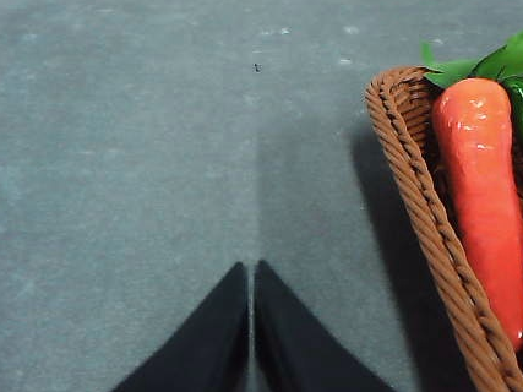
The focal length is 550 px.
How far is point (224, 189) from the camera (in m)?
0.34
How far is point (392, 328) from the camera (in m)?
0.26
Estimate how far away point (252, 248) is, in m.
0.30
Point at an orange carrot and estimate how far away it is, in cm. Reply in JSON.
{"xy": [472, 123], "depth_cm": 28.4}
